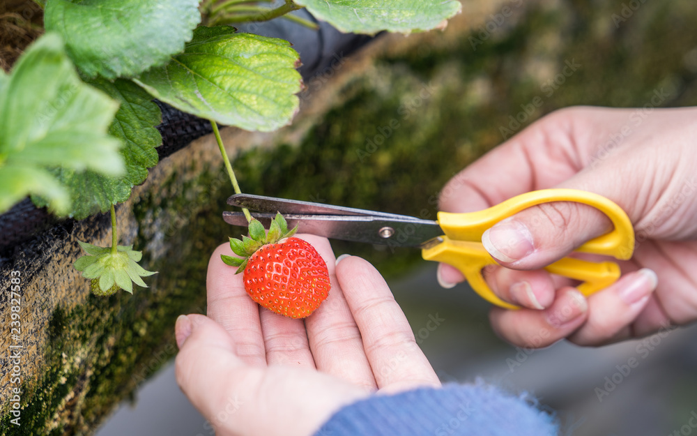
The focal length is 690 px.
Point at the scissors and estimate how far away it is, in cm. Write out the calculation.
Pixel: (454, 234)
Edges: (223, 214), (633, 250)
Size in the image = √((633 − 223)² + (250 − 214)²) = 412 px
True size ≈ 13.9 cm
Distance = focal length × true size ÷ size in the image = 690 × 13.9 ÷ 412 = 23.3 cm
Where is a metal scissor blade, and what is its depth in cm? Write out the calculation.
Pixel: (354, 228)
Edges: (222, 215), (440, 234)
Size in the image = √((440 − 222)² + (234 − 215)²) = 219 px
True size ≈ 7.3 cm
Distance = focal length × true size ÷ size in the image = 690 × 7.3 ÷ 219 = 23.0 cm
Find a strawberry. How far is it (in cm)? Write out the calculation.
Pixel: (281, 269)
Edges: (243, 237), (318, 305)
Size in the image = √((318 − 243)² + (305 − 237)²) = 101 px
True size ≈ 3.0 cm
Distance = focal length × true size ÷ size in the image = 690 × 3.0 ÷ 101 = 20.5 cm
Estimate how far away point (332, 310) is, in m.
0.22
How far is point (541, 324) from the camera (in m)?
0.29
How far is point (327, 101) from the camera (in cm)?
29.1
